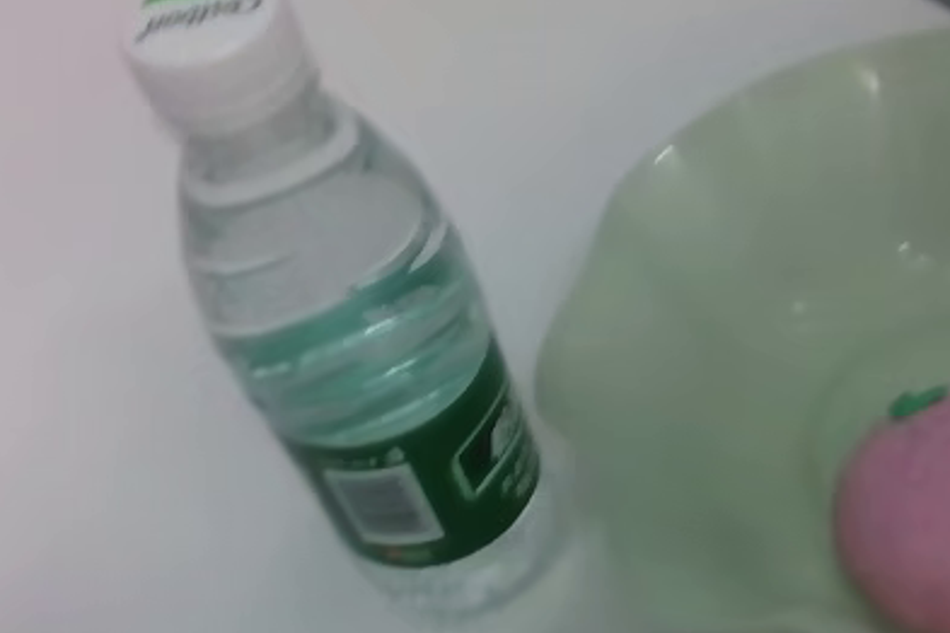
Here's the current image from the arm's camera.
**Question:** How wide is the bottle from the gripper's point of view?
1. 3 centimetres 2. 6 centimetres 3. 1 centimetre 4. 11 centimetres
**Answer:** 2

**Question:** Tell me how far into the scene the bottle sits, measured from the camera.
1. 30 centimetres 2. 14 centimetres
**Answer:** 1

